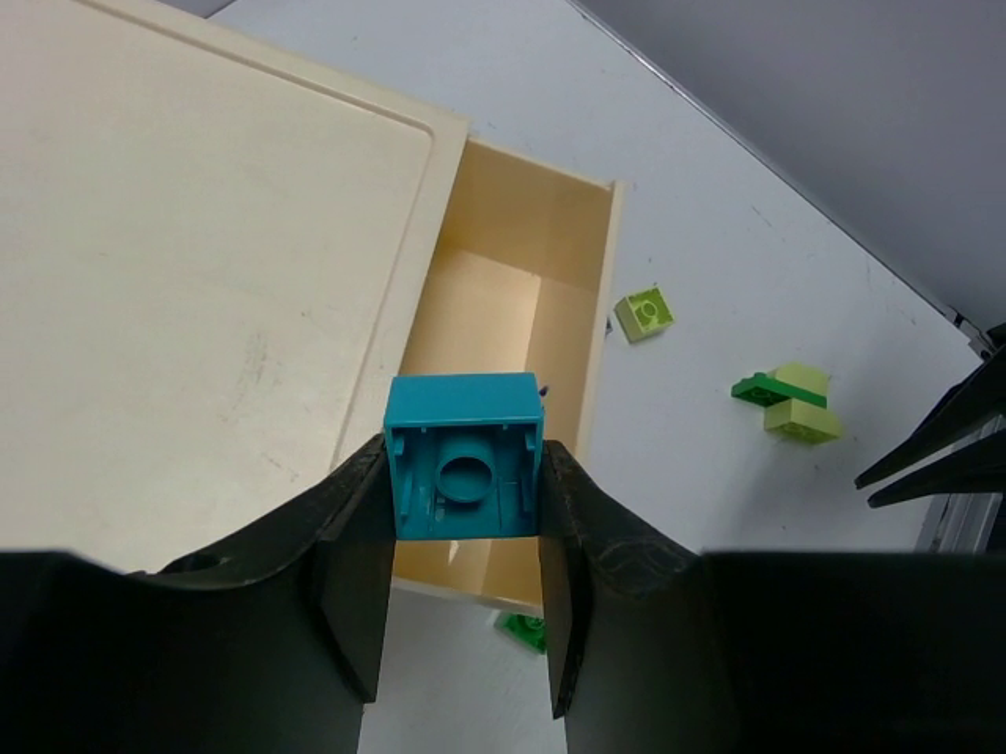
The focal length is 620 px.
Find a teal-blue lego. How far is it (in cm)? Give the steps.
Location: (462, 432)
Endpoints: (463, 374), (467, 537)
Size in the image = √((467 - 463)² + (537 - 374)²) = 163 px
Physical size ≈ 3.6 cm
Distance = focal length · physical size / size in the image = 620 · 3.6 / 163 = 13.7 cm
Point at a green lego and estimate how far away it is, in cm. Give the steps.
Location: (645, 314)
Endpoints: (621, 325), (666, 302)
Size in the image = √((666 - 621)² + (325 - 302)²) = 51 px
Physical size ≈ 3.9 cm
Distance = focal length · physical size / size in the image = 620 · 3.9 / 51 = 47.4 cm
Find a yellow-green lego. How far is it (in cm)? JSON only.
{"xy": [797, 420], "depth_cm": 46.3}
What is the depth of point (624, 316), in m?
0.476
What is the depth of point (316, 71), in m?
0.196
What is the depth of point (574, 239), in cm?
24.6
